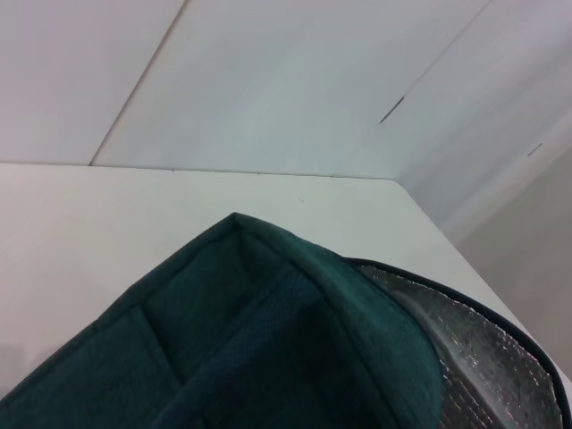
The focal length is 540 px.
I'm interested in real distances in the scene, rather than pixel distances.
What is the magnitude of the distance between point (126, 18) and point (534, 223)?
149.9 centimetres

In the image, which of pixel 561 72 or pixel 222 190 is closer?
pixel 222 190

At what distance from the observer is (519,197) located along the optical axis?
1.60 meters

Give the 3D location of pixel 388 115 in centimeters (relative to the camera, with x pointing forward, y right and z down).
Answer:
(71.2, 14.1, -13.2)

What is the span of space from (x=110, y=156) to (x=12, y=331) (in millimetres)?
189

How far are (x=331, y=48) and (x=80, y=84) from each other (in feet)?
0.79

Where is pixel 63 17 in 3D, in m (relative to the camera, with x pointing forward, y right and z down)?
(0.340, -0.134, -0.124)

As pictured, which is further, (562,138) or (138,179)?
(562,138)

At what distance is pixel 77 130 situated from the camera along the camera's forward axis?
1.390 ft

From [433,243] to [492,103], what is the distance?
0.26 m

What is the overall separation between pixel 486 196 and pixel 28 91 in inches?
49.23

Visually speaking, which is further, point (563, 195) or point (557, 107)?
point (563, 195)

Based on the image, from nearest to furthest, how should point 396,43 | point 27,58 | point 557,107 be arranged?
point 27,58 < point 396,43 < point 557,107

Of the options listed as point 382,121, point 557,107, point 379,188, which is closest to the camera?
point 382,121

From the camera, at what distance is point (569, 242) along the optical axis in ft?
5.13

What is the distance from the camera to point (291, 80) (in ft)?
1.73

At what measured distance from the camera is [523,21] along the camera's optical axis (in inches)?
27.92

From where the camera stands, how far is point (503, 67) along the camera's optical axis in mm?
800

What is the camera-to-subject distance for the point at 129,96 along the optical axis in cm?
42.5

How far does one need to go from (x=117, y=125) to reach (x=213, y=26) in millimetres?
111

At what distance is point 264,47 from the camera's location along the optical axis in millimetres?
467

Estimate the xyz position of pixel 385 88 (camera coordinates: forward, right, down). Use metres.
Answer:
(0.648, 0.125, -0.152)

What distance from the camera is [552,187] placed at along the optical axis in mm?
1565
